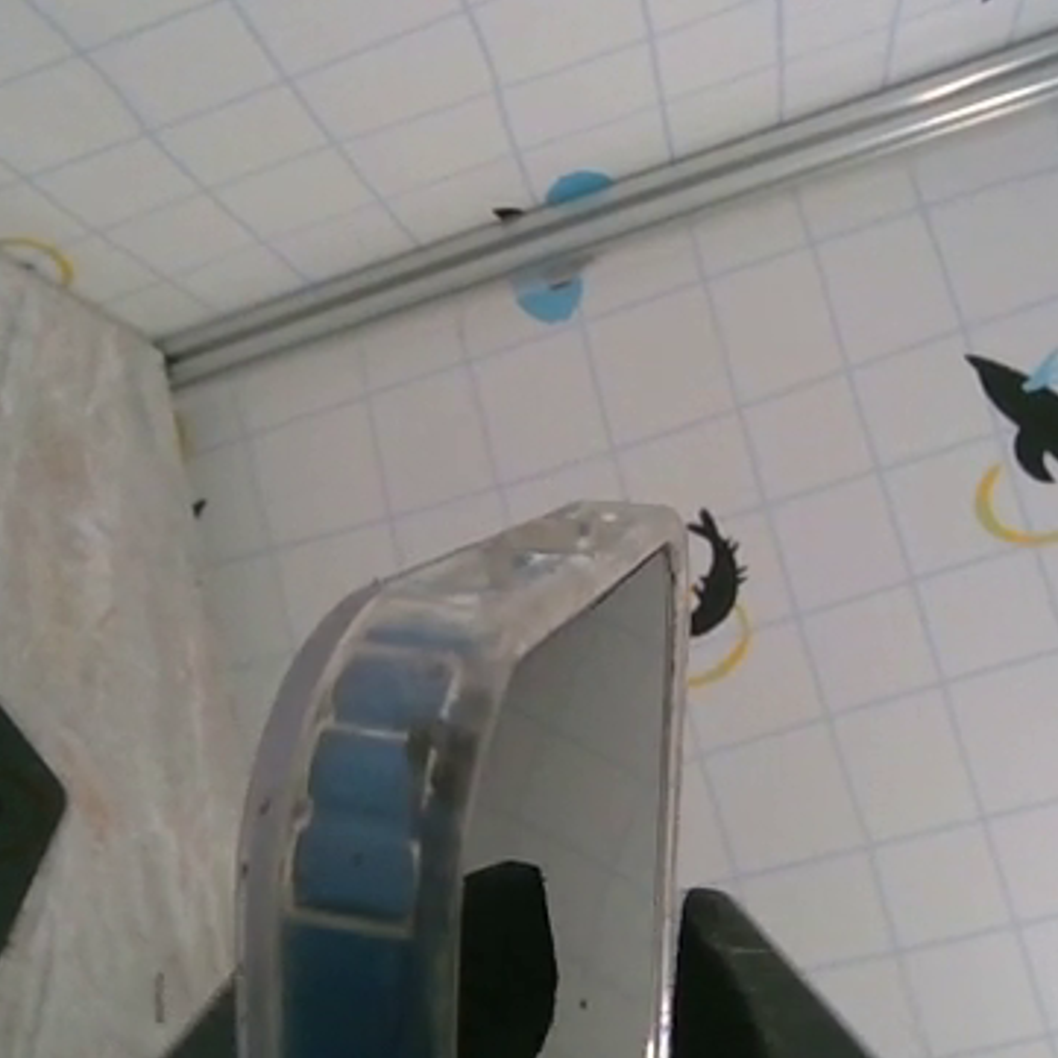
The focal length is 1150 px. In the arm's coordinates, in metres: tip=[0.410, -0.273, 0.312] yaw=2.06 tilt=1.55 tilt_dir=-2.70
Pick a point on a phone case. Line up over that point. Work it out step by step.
Phone case: pixel (350, 819)
Going straight down, the gripper lands: left of the image
Offset right in the image: about -0.039 m (measured in the arm's xy plane; from this camera angle, the point appears right of the landing spot)
Offset up in the image: about -0.024 m
Image right, in the arm's axes = (cos(yaw), sin(yaw)) = (cos(2.06), sin(2.06)) = (-0.470, 0.883)
Image up, in the arm's axes = (-sin(yaw), cos(yaw)) = (-0.883, -0.470)
Move = offset right * image right + offset up * image up = -0.039 * (-0.470, 0.883) + (-0.024) * (-0.883, -0.470) = (0.040, -0.023) m
Target = tip + move = (0.410, -0.273) + (0.040, -0.023) = (0.450, -0.296) m
Distance to move = sqrt(0.040^2 + (-0.023)^2) = 0.046 m
Lined up to begin with (within 0.02 m)? 0.046 >= 0.02, so no
